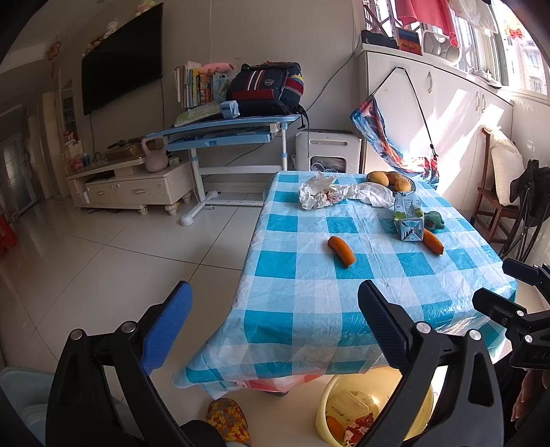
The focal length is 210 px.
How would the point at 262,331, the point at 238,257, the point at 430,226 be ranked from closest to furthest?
the point at 262,331 < the point at 430,226 < the point at 238,257

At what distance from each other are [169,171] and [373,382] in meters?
1.412

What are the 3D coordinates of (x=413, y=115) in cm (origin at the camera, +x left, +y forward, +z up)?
(-73.4, 84.7, 57.3)

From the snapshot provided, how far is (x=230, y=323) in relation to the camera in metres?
0.224

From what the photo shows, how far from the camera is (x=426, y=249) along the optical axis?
302 millimetres

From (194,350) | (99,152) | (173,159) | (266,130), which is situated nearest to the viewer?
(194,350)

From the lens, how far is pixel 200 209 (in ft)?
4.497

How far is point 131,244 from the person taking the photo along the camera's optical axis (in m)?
1.078

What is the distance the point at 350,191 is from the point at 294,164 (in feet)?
2.759

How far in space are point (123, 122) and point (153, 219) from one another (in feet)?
3.367

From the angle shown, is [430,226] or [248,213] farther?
[248,213]

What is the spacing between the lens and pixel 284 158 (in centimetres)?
114.9

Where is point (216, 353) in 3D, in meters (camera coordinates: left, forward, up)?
(0.075, 0.231, -0.168)

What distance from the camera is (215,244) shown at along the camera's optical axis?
1.063m

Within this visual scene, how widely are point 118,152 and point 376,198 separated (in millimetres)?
1698

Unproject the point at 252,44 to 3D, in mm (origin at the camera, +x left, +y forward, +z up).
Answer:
(140, 986, 1129)

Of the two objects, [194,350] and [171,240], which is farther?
[171,240]

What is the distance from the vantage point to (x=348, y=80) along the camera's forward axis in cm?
101.9

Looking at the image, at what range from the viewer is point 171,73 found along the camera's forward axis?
113.8 centimetres

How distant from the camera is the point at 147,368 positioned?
2.18 inches

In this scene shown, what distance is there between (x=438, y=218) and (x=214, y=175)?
4.901 ft

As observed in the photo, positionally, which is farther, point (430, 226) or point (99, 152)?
point (99, 152)

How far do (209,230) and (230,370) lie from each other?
983mm
